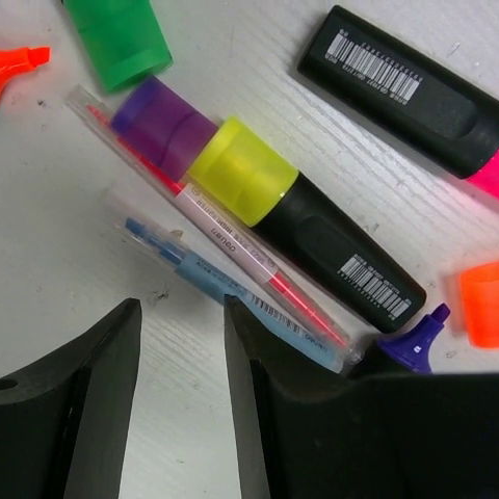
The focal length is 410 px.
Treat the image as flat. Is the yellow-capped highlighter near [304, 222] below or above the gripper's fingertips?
above

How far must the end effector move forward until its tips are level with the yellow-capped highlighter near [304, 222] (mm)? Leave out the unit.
20

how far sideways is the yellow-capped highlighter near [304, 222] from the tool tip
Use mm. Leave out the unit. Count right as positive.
+43

